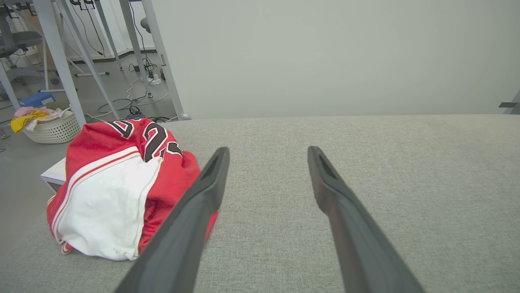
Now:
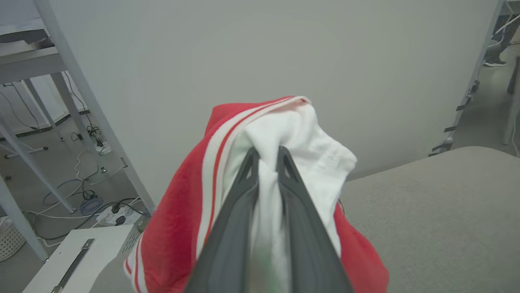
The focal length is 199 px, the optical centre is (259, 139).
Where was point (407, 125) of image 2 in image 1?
[458, 85]
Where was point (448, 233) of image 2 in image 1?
[462, 158]
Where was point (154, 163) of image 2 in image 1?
[187, 66]
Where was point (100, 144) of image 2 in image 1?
[151, 76]
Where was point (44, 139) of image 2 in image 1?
[108, 67]
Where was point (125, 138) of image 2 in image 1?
[166, 34]
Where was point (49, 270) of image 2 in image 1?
hidden
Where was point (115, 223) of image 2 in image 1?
hidden
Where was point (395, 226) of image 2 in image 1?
[402, 142]
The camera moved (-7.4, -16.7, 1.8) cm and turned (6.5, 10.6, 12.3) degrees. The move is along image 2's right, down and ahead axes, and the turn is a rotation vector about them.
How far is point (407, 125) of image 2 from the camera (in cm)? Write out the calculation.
Match in image 1: (458, 85)
Lens distortion: too large to triangulate
Depth ≈ 71.8 cm
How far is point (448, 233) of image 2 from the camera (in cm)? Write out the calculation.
Match in image 1: (462, 158)
Lens distortion: too large to triangulate
Depth ≈ 34.3 cm
